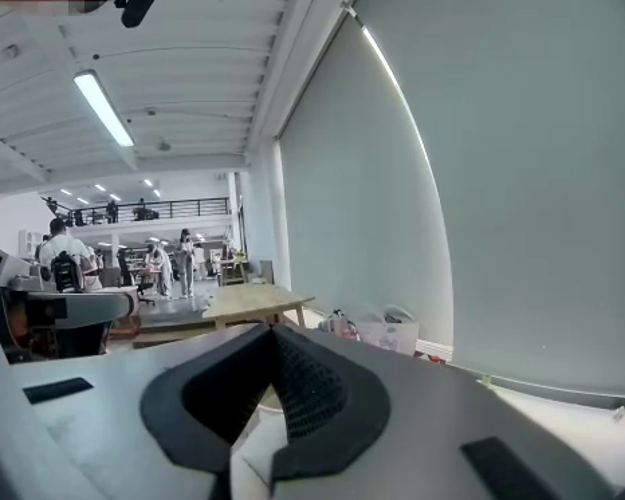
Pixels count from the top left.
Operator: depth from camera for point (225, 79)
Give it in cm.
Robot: About 151.4cm.
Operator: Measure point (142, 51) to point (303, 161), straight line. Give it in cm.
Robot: About 179.9cm.
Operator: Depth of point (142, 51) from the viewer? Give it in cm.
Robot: About 83.5cm.
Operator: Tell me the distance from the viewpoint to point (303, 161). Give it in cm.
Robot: About 183.5cm.
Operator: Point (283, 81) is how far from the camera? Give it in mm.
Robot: About 1524mm.
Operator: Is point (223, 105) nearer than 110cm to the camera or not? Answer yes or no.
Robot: No.
